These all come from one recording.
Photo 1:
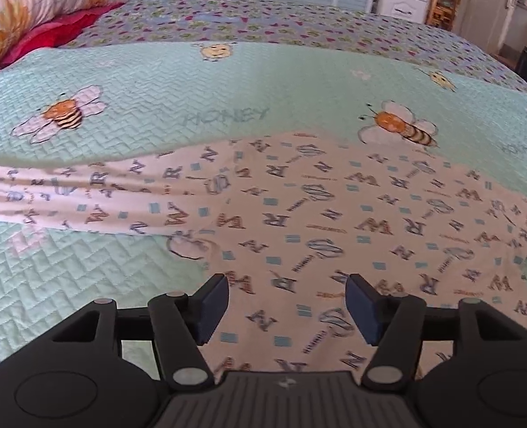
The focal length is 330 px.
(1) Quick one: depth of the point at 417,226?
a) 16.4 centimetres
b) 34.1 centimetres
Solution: b)
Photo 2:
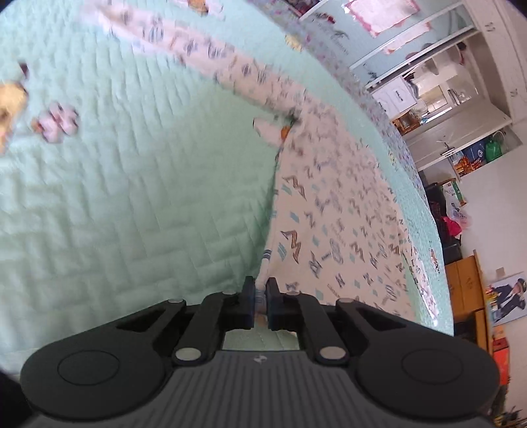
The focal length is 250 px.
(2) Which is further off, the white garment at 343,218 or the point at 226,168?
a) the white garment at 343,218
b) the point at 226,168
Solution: a)
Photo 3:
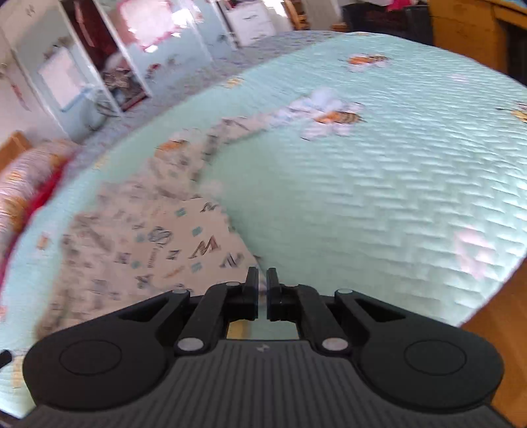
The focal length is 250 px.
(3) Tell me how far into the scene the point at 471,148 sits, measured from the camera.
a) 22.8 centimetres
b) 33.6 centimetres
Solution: a)
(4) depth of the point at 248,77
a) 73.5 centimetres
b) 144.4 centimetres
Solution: a)
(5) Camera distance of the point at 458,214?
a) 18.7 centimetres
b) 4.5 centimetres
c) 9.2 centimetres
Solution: a)
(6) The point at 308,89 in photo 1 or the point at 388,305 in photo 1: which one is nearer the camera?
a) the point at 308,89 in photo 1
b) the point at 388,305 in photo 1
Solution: b)
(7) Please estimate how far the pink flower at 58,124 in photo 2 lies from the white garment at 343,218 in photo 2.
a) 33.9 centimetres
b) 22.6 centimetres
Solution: a)
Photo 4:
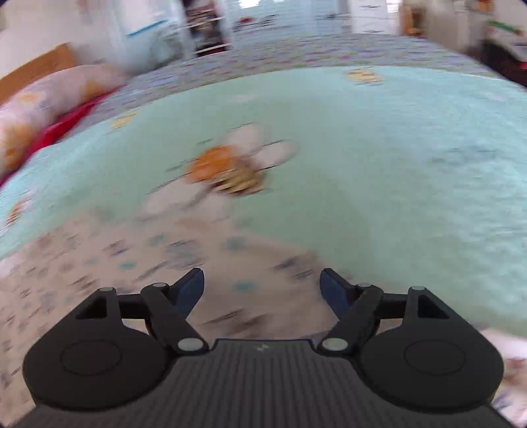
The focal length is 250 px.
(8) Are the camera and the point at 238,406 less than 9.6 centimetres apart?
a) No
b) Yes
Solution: b)
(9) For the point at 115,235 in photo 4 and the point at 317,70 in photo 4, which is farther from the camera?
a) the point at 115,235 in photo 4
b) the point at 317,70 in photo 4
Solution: b)
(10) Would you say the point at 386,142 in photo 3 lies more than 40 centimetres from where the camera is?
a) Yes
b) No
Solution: b)
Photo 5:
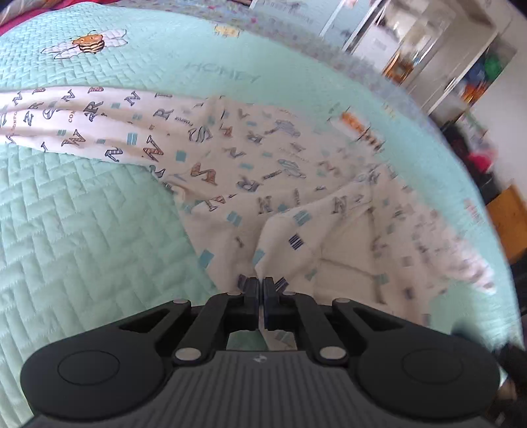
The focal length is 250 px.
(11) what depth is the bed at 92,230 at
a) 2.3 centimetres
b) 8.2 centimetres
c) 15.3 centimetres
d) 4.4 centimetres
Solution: c)
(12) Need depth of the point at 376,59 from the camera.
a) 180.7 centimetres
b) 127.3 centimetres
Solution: a)
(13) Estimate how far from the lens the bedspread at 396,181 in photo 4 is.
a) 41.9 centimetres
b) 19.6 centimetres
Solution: b)
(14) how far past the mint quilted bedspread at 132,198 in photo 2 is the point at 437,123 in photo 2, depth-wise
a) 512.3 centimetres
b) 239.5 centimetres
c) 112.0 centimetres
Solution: b)
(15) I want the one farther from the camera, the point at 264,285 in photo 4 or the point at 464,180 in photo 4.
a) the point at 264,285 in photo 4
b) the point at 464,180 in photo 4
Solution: b)
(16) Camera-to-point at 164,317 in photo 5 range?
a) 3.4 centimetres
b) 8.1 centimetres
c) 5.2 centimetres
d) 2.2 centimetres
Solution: b)
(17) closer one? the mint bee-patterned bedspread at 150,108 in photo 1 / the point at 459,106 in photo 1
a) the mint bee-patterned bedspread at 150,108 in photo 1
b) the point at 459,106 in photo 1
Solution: a)
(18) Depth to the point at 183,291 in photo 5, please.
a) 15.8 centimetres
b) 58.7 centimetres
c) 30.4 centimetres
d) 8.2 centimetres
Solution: a)
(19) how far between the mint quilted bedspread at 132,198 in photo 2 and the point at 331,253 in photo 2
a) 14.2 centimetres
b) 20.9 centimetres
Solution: b)
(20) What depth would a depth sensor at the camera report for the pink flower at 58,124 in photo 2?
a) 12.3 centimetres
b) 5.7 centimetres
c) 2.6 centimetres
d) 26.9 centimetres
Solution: a)
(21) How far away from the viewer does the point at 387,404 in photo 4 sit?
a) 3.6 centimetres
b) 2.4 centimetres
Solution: a)
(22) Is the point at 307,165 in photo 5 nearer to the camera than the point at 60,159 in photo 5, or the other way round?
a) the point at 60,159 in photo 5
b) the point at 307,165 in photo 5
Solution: a)
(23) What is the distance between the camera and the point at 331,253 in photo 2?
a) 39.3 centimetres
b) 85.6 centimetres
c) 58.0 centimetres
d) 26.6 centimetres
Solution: d)
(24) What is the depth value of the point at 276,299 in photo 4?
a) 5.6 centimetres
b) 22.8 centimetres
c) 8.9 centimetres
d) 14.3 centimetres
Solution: d)
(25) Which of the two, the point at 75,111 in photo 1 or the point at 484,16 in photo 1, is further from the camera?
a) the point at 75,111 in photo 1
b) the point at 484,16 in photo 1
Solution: b)
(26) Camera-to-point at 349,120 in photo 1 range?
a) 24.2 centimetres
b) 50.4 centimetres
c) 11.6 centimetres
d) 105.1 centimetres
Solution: b)
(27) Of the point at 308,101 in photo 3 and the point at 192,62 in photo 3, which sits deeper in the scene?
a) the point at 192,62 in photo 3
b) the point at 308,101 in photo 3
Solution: a)
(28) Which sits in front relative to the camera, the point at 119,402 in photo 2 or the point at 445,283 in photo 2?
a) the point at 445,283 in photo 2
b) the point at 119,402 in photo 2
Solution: b)
